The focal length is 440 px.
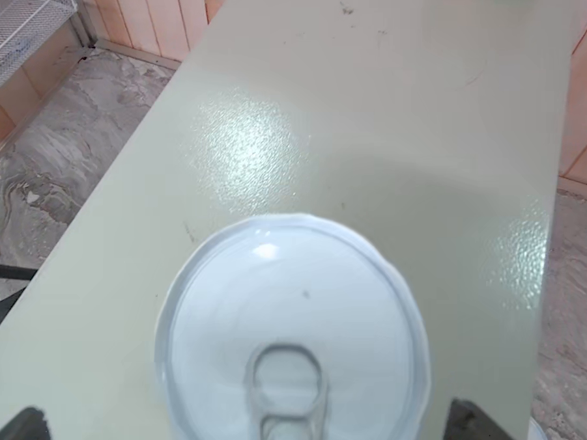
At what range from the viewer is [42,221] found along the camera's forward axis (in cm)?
60.5

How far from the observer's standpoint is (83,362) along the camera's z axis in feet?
0.589

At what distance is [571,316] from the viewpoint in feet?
1.829

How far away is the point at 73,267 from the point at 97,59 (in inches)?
27.40

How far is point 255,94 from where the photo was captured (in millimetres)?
246

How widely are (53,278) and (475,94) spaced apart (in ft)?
0.766

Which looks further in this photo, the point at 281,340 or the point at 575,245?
the point at 575,245

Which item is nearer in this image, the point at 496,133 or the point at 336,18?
the point at 496,133

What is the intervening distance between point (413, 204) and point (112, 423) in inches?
6.21

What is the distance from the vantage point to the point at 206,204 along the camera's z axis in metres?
0.214

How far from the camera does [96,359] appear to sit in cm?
18.0

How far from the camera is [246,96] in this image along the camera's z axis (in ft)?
0.806

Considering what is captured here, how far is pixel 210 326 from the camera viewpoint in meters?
0.125

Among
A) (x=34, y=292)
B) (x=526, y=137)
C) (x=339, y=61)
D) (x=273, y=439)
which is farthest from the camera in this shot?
(x=339, y=61)

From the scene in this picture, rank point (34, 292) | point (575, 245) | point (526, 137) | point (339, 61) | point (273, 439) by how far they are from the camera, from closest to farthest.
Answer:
point (273, 439), point (34, 292), point (526, 137), point (339, 61), point (575, 245)

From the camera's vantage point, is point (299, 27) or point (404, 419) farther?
point (299, 27)

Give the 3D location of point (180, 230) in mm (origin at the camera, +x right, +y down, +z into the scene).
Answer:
(-56, 4, 208)

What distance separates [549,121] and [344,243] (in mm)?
162

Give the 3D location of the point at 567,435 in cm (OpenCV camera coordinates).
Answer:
(27.4, 20.2, 50.2)

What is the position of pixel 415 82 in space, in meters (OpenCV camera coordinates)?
(0.067, -0.073, 0.249)

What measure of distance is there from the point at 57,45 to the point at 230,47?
0.685 metres

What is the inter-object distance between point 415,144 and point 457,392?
0.110 meters

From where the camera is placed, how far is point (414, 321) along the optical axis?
127 mm
